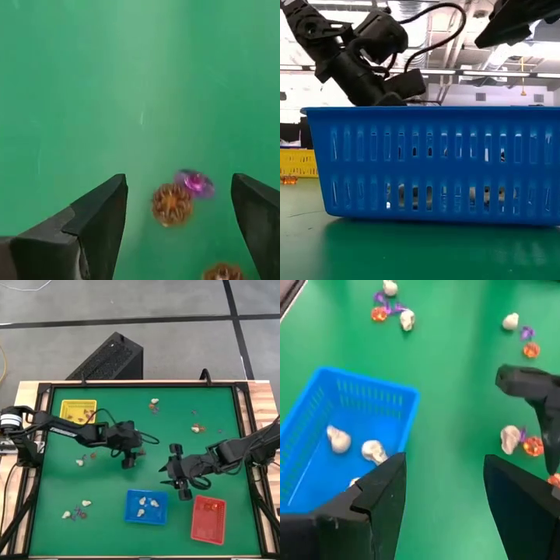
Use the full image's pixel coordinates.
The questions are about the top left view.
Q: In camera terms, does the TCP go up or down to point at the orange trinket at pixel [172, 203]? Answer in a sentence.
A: From the wrist cam's viewpoint, getting the tool on the orange trinket at pixel [172, 203] means going down.
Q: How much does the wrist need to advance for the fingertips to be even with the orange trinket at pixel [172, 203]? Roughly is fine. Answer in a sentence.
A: For the fingertips to be even with the orange trinket at pixel [172, 203], the arm must advance 2 cm.
